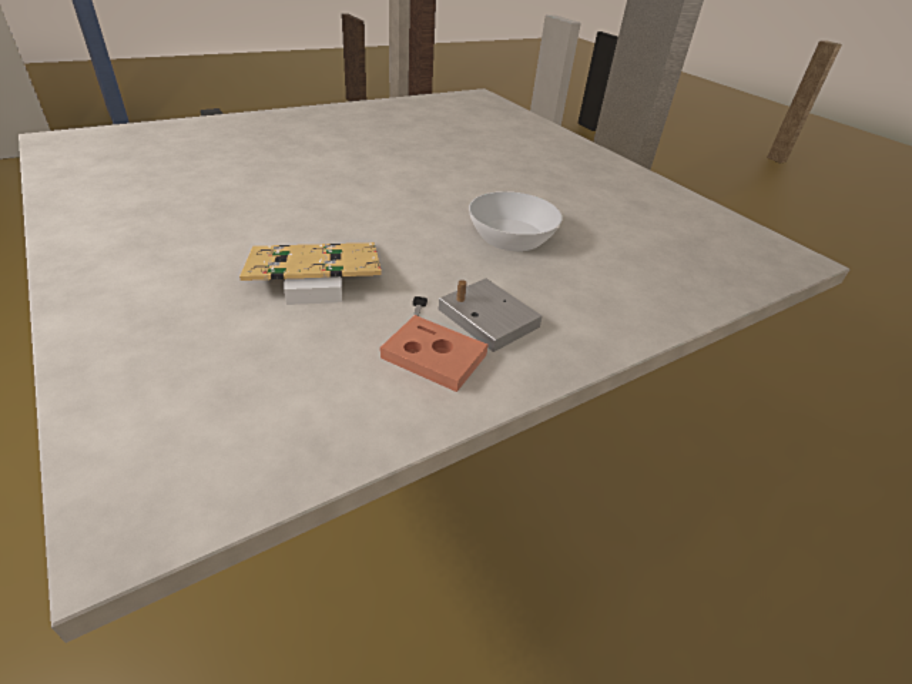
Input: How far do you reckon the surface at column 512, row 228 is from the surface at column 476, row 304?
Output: roughly 24.9cm
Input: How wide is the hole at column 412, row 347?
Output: roughly 2.1cm
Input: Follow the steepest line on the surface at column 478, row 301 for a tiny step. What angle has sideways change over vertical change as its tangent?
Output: roughly 90°
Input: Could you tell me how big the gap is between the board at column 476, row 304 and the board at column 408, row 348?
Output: roughly 1.0cm
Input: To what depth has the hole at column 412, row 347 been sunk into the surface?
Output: roughly 1.2cm
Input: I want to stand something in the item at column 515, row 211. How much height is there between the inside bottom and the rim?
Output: roughly 3.9cm
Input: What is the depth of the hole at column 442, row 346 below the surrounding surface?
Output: roughly 1.3cm
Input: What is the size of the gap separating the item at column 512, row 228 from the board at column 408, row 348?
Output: roughly 21.4cm
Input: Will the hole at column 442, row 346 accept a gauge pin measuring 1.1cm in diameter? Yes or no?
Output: yes
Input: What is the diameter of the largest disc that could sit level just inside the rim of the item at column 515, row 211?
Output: roughly 14.2cm
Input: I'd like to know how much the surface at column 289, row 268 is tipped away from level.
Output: roughly 11°
